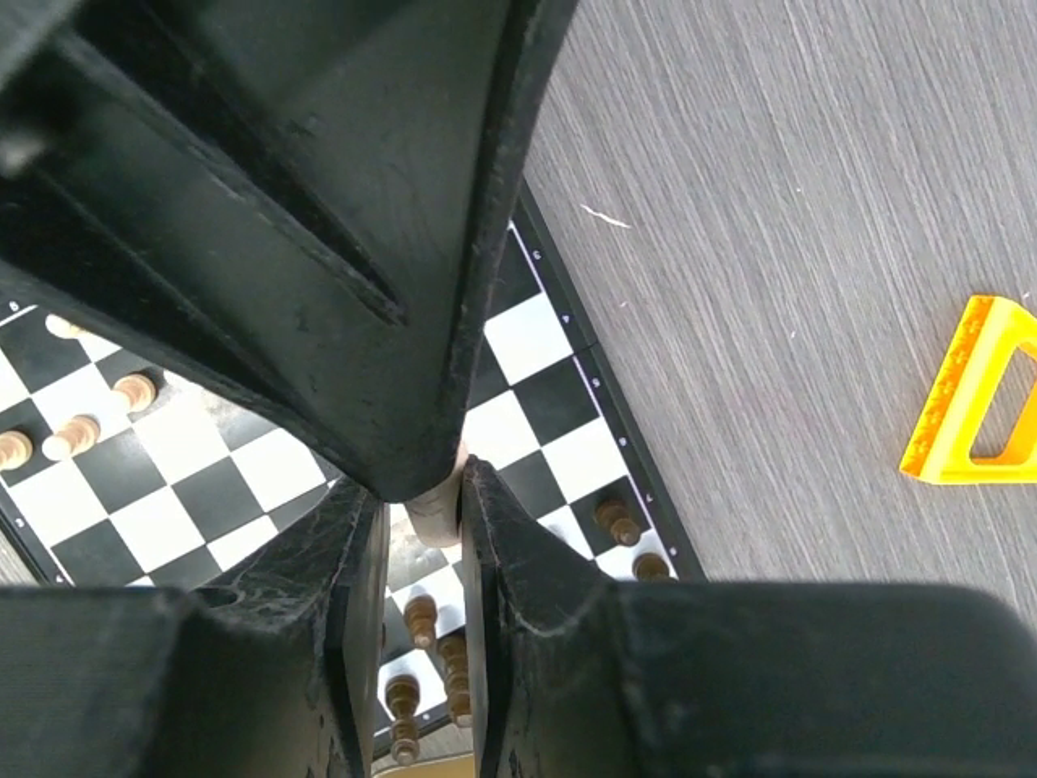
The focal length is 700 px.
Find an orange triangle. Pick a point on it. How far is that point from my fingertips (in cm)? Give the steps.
Where the fingertips would meet: pixel (423, 470), depth: about 14.9 cm
Orange triangle: pixel (998, 331), depth: about 34.0 cm
Ahead = object depth - fingertip depth = 34.0 - 14.9 = 19.1 cm
Right of the fingertips: about 27.8 cm
Down from the fingertips: about -4.6 cm
Straight-line distance = sqrt(ahead^2 + right^2 + down^2) = sqrt(19.1^2 + 27.8^2 + (-4.6)^2) = 34.0 cm
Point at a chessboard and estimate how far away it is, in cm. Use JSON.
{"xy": [135, 503], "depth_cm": 31.7}
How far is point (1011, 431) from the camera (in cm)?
36.5
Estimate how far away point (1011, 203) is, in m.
0.34
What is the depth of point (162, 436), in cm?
31.2
